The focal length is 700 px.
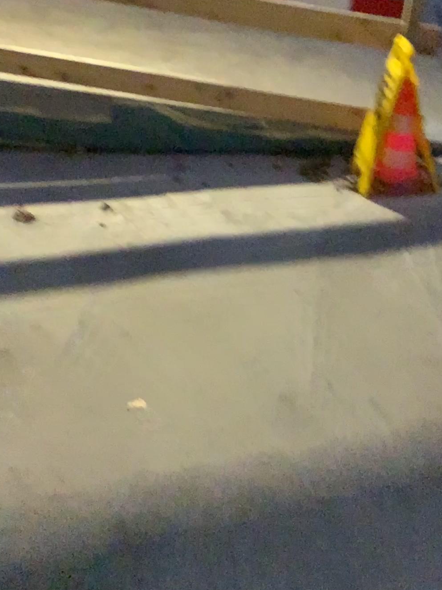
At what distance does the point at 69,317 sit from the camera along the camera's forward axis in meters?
2.39

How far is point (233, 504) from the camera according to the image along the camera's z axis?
1.72 meters

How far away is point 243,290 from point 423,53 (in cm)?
250

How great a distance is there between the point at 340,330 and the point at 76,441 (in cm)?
87

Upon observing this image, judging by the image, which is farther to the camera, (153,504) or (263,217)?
(263,217)

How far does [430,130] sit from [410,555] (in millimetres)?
2452

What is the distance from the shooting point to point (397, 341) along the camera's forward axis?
218 cm

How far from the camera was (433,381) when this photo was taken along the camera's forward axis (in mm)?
2022

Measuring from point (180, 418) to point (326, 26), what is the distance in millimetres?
2016

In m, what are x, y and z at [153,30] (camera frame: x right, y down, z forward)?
(-0.41, -1.60, 4.19)

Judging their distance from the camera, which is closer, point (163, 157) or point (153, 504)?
point (153, 504)

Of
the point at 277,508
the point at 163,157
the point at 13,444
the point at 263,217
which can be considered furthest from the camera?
the point at 163,157

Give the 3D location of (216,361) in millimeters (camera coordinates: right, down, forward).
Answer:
(-12, 198, 2152)

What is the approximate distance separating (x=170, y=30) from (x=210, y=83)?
115cm

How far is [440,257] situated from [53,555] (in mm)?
1656

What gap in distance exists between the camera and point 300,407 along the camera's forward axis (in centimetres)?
196

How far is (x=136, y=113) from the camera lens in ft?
11.3

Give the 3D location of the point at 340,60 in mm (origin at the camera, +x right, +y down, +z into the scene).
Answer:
(706, -1389, 4068)

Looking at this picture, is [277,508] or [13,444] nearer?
[277,508]

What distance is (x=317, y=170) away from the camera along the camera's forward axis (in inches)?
128

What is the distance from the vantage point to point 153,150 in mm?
3456

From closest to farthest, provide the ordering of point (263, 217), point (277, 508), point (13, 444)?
point (277, 508) → point (13, 444) → point (263, 217)

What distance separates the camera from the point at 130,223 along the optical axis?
2868 millimetres
